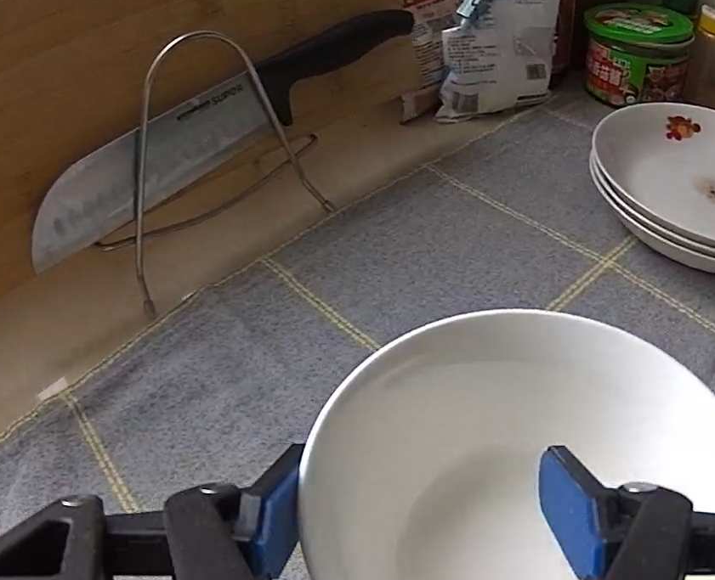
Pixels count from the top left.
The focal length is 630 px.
**Question:** Can you tell if the surface at column 370, row 415 is more than 70 mm away from the camera?
**Answer:** yes

**Question:** What's the z-distance of the surface at column 516, row 571 from the camera? Roughly is fine.
**Answer:** The camera is 146 mm from the surface at column 516, row 571.

**Question:** How far from the camera would you say the surface at column 394, row 574 is? Roughly is fine.
**Answer:** It's about 137 mm away.

**Question:** quick check: the surface at column 104, row 555 or the surface at column 332, row 77 closer to cam?
**Answer:** It looks like the surface at column 104, row 555 is nearer.

**Question:** Which is more close to camera, the surface at column 74, row 221 or the surface at column 176, row 238?
**Answer:** The surface at column 74, row 221 is the nearer one.

**Question:** What's the distance between the surface at column 74, row 221 and the surface at column 394, row 574? Roughly is fine.
**Answer:** They're about 283 mm apart.

**Question:** The surface at column 370, row 415 to the surface at column 332, row 77, how far? Roughly is fine.
**Answer:** Straight line: 320 mm.

**Question:** Give me the direct distance from the surface at column 104, row 555 to the surface at column 176, row 238. Roughly is fine.
**Answer:** Around 369 mm.

